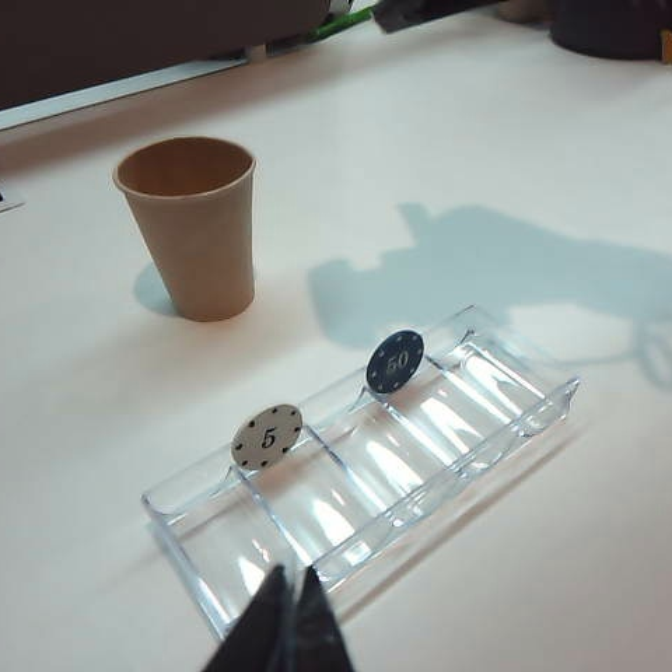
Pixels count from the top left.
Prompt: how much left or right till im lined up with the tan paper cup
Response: 0.081 m left to line up with the tan paper cup.

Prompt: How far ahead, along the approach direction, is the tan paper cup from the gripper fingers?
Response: Roughly 0.260 m.

